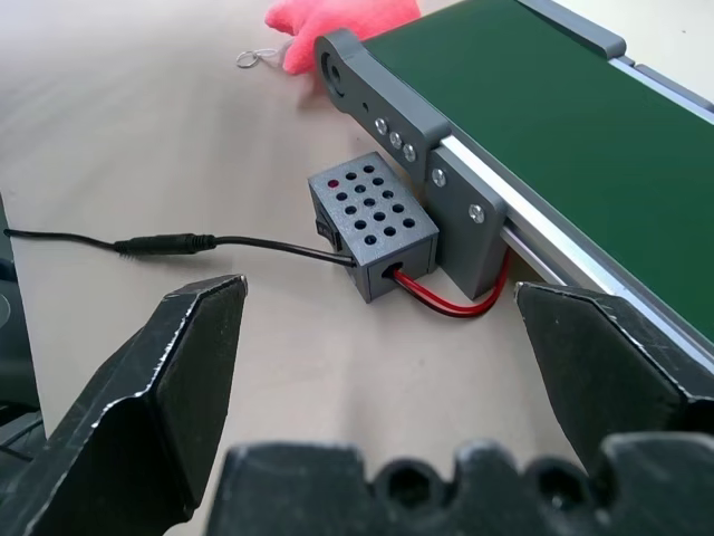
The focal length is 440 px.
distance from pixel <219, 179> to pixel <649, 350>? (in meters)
approx 0.24 m
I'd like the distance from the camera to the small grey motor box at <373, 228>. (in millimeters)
The small grey motor box at <373, 228> sits about 194 mm away.
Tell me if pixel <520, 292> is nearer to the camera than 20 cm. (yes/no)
Yes
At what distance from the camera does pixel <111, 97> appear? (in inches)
12 in.
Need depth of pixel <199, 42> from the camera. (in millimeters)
Approximately 348 mm.
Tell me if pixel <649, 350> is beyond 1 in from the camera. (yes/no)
Yes
